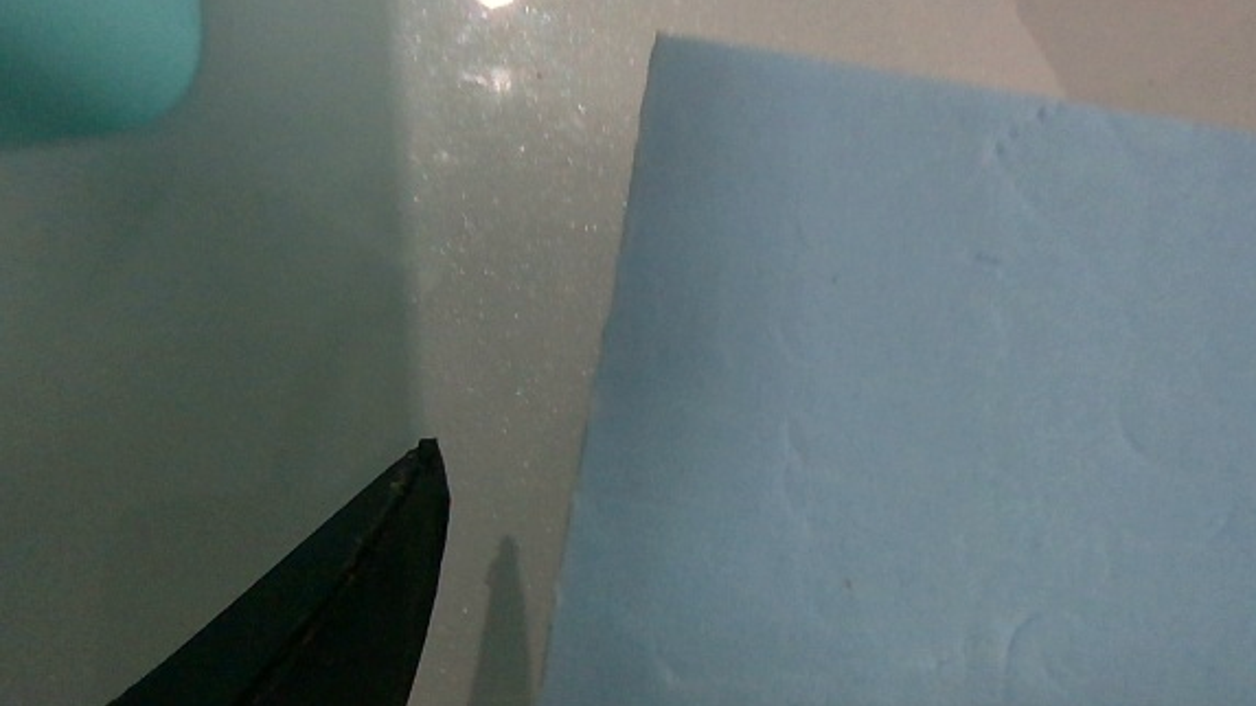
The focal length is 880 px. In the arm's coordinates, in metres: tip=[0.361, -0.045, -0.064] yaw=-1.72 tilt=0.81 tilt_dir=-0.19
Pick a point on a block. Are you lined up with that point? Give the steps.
Block: pixel (989, 433)
Where the gripper would land, going straight down: (776, 433)
Error right in the picture ≈ 0.009 m
Error up in the picture ≈ -0.003 m
Picture right, in the arm's axes = (cos(yaw), sin(yaw)) = (cos(-1.72), sin(-1.72)) = (-0.149, -0.989)
Picture up, in the arm's axes = (-sin(yaw), cos(yaw)) = (0.989, -0.149)
Move = error right × picture right + error up × picture up = 0.009 × (-0.149, -0.989) + (-0.003) × (0.989, -0.149) = (-0.004, -0.008) m
New position = tip + move = (0.361, -0.045) + (-0.004, -0.008) = (0.357, -0.053) m
Length of the move = √((-0.004)² + (-0.008)²) = 0.009 m
Lined up (within 0.02 m)? 0.009 < 0.02, so yes
